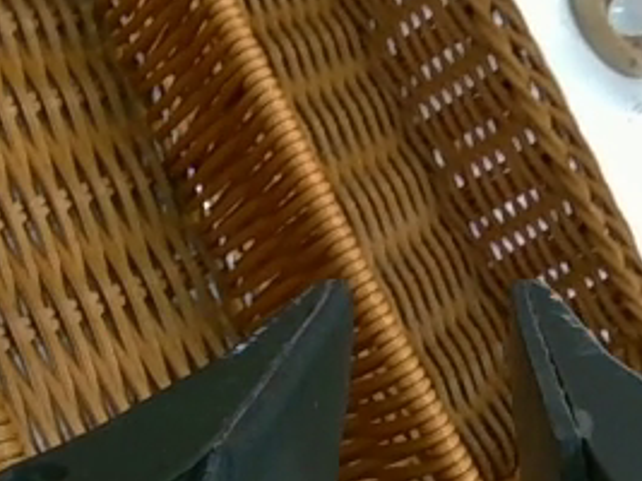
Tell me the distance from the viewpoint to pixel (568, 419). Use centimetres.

8.7

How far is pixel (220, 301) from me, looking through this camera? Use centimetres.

25.7

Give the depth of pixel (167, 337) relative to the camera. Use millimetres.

245

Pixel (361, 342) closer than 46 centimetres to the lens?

Yes

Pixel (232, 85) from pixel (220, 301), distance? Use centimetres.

6.1

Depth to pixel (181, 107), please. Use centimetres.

25.0

